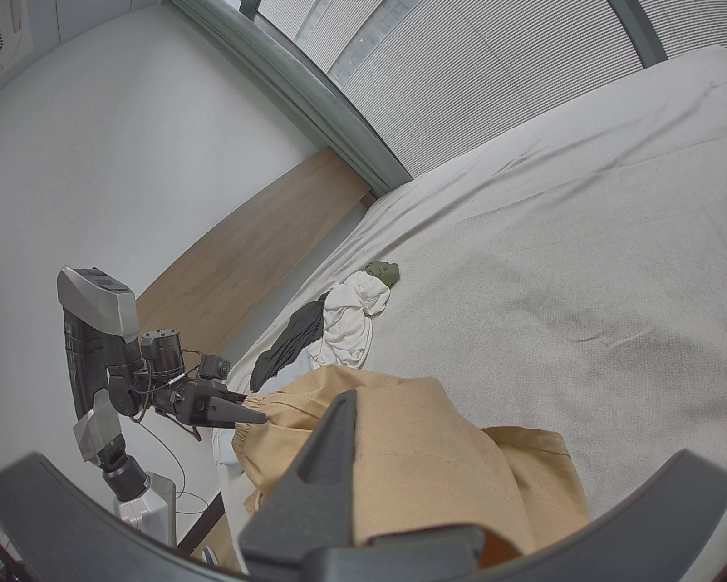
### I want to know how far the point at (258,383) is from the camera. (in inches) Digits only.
21.4

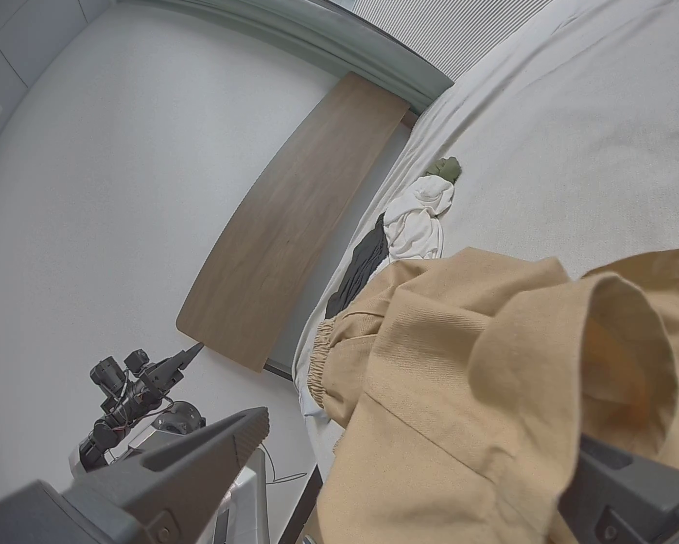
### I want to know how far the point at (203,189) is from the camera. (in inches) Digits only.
41.0

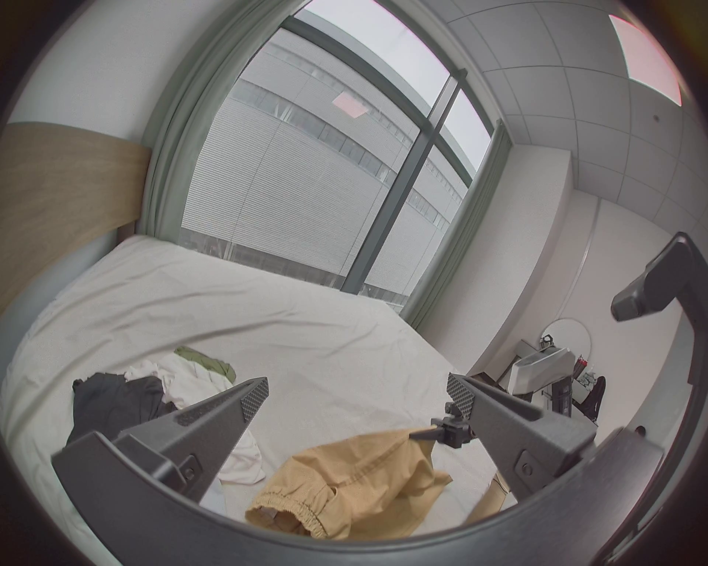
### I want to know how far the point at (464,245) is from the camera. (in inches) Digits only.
77.2

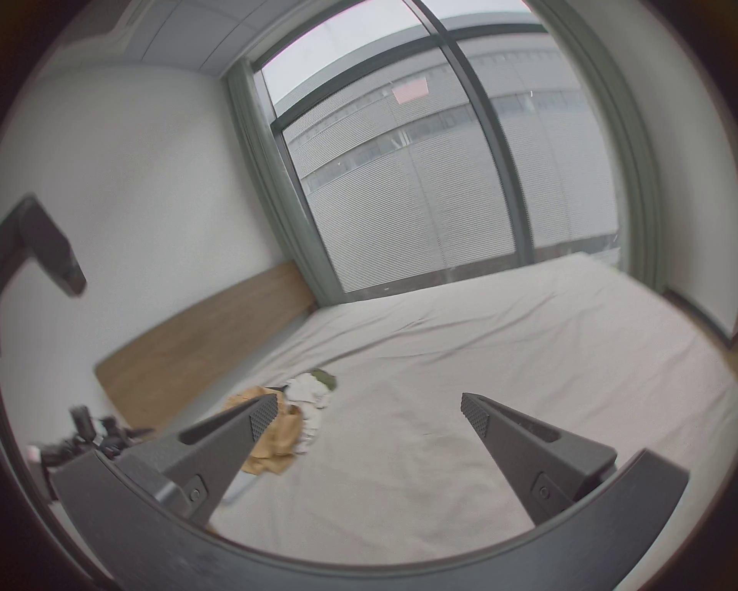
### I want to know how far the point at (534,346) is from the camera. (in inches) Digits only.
18.9

